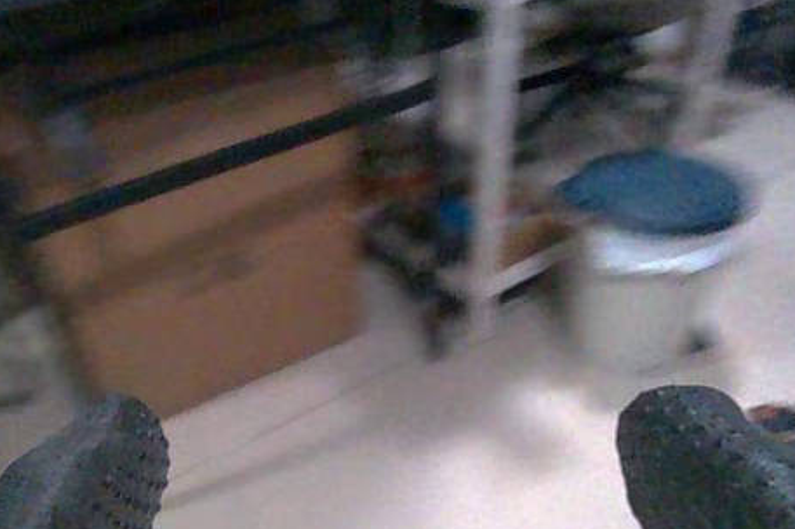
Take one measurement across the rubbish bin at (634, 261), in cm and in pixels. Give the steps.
Physical size ≈ 23.0 cm
Edge pixels: (567, 266), (729, 255)
Apparent size = √((729 − 567)² + (266 − 255)²) = 162 px
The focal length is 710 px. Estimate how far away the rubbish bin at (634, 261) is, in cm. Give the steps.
Distance from the camera = focal length × physical size / apparent size = 710 × 23.0 / 162 = 100.8 cm
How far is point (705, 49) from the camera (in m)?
1.202
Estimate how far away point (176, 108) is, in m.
0.903
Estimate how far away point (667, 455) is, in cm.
8.7
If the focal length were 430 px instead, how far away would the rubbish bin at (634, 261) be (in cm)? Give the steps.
Distance from the camera = focal length × physical size / apparent size = 430 × 23.0 / 162 = 61.0 cm
